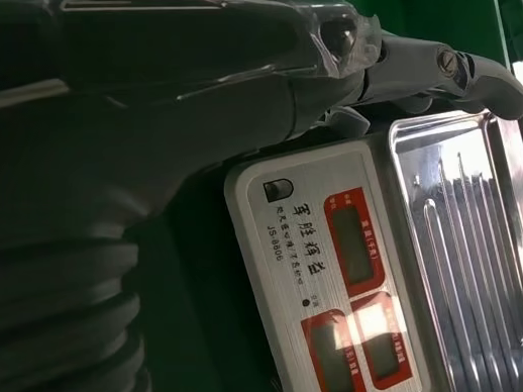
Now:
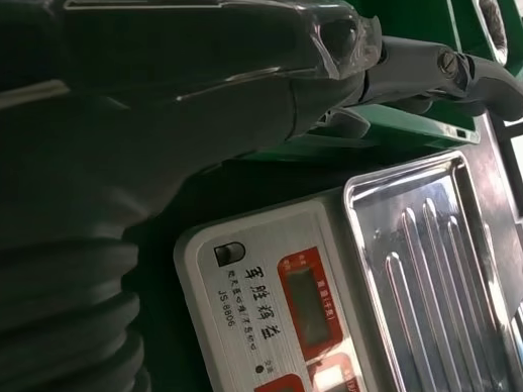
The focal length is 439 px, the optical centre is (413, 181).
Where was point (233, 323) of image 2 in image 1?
[282, 258]
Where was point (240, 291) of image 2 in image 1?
[288, 227]
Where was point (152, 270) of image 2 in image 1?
[201, 204]
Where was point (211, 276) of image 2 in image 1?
[261, 211]
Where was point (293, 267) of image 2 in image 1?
[338, 206]
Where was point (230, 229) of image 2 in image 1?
[279, 166]
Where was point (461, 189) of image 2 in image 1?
[492, 144]
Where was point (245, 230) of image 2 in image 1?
[294, 168]
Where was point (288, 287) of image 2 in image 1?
[333, 225]
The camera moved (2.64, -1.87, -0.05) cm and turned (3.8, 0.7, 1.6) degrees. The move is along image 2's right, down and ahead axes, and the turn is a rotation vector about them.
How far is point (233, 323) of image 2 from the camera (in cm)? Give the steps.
In image 1: (282, 258)
Lens distortion: small
With the camera's turn undone = (282, 258) rotated by (-3.8, -0.7, -1.6) degrees = (277, 293)
Parallax in x = 277 - 233 = 44 px
Pixels from centre = 277 - 413 = -136 px
Depth = (focal length · move right - pixels from centre · move ahead) / parallax = (439 · 2.64 - (-136) · (-0.05)) / 44 = (1158.96 - 6.8) / 44 = 1152.16 / 44 = 26.2 cm
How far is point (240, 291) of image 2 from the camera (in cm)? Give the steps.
In image 1: (288, 227)
Lens distortion: small
With the camera's turn undone = (288, 227) rotated by (-3.8, -0.7, -1.6) degrees = (283, 261)
Parallax in x = 283 - 240 = 43 px
Pixels from centre = 283 - 413 = -130 px
Depth = (focal length · move right - pixels from centre · move ahead) / parallax = (439 · 2.64 - (-130) · (-0.05)) / 43 = (1158.96 - 6.5) / 43 = 1152.46 / 43 = 26.8 cm
